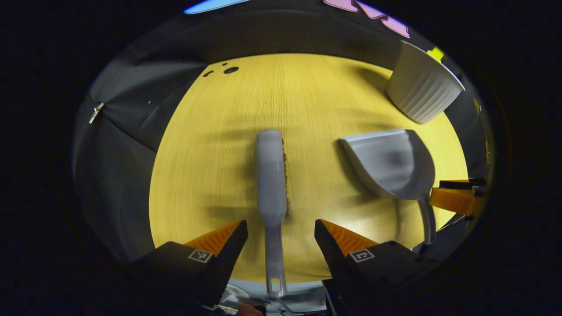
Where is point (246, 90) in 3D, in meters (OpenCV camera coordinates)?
(-0.076, -0.178, 0.270)

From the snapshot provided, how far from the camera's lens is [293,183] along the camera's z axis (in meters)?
0.18

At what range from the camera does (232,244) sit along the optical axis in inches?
3.61

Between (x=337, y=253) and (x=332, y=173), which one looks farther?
(x=332, y=173)

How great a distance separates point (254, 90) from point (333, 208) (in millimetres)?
295

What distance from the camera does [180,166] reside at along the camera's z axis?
196 mm

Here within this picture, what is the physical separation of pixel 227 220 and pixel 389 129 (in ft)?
1.12

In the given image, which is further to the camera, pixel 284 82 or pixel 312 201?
pixel 284 82

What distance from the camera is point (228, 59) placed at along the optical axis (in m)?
0.38

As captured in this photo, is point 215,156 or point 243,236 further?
point 215,156

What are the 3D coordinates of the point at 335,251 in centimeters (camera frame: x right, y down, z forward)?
(4.0, 7.6, 7.7)

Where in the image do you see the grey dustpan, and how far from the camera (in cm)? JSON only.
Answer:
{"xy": [388, 160], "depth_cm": 18.8}

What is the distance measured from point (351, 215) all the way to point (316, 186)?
0.07 m

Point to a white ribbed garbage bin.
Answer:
(421,85)

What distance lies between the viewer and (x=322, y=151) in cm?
20.1

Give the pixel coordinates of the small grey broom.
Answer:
[271, 175]

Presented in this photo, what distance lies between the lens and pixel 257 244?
14.8cm

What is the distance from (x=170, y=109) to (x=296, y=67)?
1.707 ft

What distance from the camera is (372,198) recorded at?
16.7 cm

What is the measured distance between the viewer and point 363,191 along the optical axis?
0.17m
